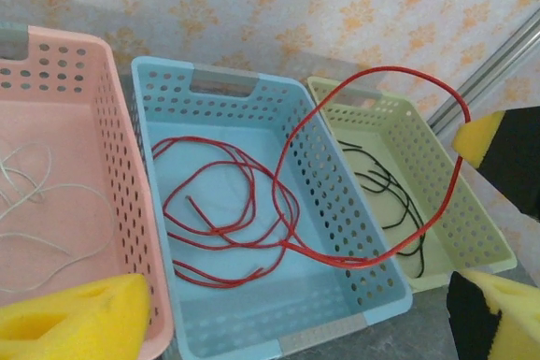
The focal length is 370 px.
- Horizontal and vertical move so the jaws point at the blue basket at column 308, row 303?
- 1 centimeter right, 22 centimeters down
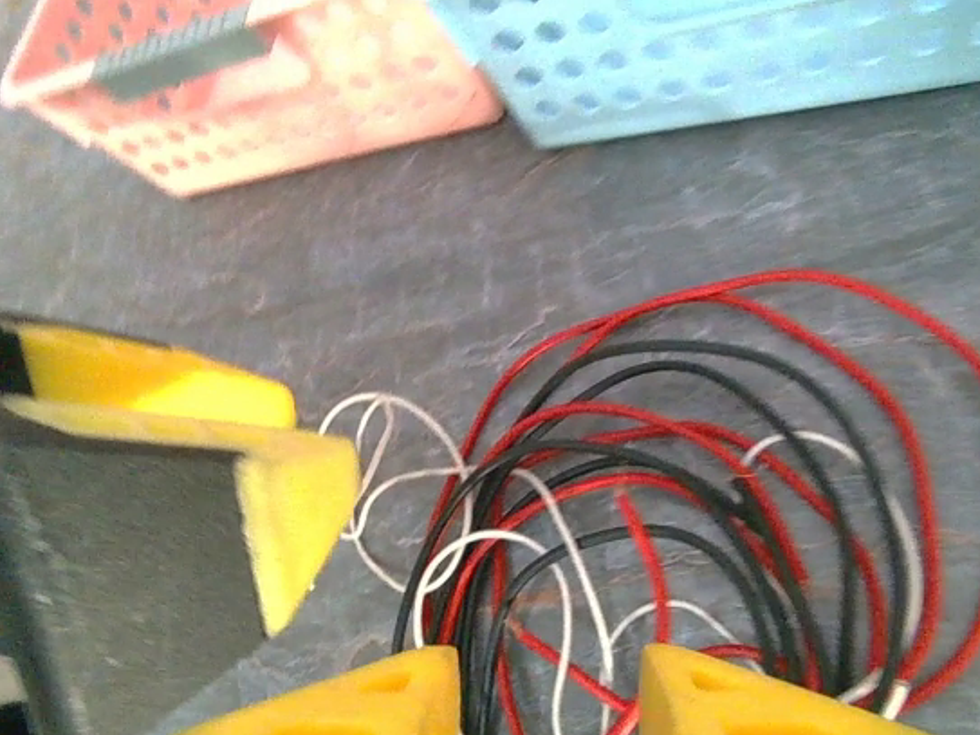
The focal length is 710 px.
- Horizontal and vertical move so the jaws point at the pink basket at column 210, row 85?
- 13 centimeters left, 7 centimeters up
